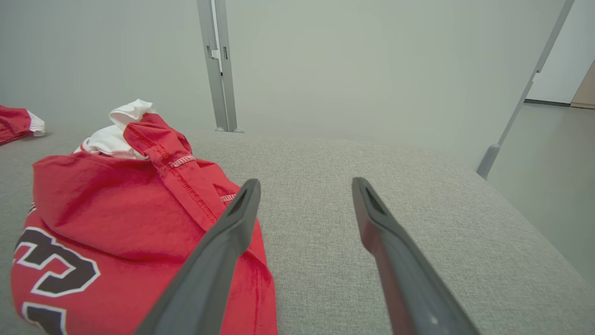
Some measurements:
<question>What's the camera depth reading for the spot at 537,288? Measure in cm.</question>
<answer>About 21.3 cm from the camera.</answer>
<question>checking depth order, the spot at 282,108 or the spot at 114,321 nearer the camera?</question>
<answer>The spot at 114,321 is the nearer one.</answer>
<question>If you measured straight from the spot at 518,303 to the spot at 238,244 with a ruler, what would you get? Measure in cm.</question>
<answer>About 27.1 cm, straight-line.</answer>
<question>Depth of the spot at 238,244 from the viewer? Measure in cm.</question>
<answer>Looks like 8.2 cm.</answer>
